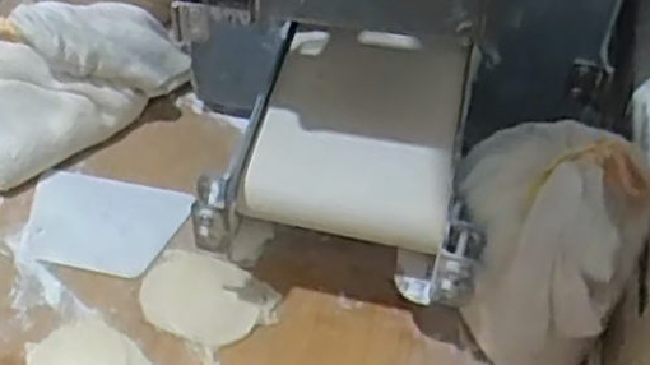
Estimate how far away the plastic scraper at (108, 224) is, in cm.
66.1
